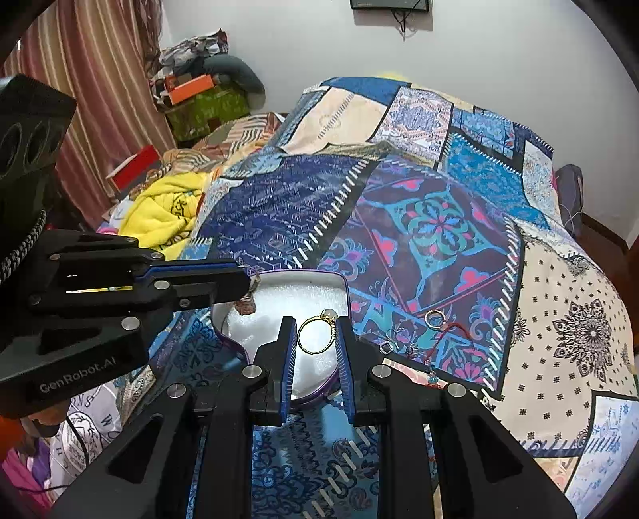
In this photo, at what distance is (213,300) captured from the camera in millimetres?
111

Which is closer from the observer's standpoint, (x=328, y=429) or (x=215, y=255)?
(x=328, y=429)

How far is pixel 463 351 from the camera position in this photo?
167mm

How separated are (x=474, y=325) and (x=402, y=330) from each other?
0.236 ft

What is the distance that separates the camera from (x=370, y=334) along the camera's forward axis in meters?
0.185

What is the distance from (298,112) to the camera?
1.775 ft

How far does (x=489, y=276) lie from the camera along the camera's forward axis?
193 mm

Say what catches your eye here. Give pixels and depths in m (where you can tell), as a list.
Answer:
- heart-shaped tin box (223, 315): 0.168 m
- thin ring (434, 319)
- gold ring (314, 334)
- red cord charm (433, 380)
- patchwork bedspread (419, 224): 0.230 m
- yellow blanket (168, 207): 0.447 m

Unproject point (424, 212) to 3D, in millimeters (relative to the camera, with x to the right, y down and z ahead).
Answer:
(118, -53, 234)

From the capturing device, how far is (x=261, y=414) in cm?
6.5

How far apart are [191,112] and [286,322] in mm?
1659

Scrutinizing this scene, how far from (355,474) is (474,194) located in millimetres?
325

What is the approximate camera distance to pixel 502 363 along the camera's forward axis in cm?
15.4

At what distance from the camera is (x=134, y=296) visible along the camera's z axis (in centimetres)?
7.9

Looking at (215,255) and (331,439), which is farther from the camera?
(215,255)

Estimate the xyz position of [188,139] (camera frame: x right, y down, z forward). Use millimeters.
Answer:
(-861, -878, 1419)

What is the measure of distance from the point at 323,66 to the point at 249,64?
1.809 feet

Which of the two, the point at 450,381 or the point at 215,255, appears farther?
the point at 215,255
